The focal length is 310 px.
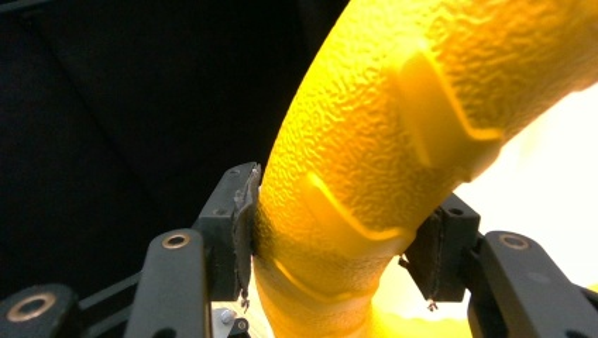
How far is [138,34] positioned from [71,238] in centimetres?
67.7

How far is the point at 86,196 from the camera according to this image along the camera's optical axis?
96.4cm

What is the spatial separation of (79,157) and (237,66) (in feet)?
1.98

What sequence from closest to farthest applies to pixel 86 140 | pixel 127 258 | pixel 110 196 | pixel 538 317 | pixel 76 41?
pixel 538 317 < pixel 76 41 < pixel 86 140 < pixel 110 196 < pixel 127 258

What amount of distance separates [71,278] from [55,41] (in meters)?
0.74

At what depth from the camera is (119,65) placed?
914mm

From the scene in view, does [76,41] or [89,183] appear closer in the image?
[76,41]

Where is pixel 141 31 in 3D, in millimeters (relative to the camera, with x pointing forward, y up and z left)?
(922, 416, 475)

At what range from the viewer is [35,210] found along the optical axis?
88.2 cm

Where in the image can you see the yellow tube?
[367,169]

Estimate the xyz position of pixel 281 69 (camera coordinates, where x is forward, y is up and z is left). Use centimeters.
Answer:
(129.3, 41.8, 7.2)

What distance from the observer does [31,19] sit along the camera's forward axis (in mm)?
766

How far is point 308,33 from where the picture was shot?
52.52 inches

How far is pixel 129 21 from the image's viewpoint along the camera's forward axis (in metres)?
0.89

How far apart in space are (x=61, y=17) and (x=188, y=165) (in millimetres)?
566

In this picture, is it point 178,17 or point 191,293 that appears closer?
point 191,293

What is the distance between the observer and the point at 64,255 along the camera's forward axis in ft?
3.18

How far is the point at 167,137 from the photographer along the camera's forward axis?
107.3 cm
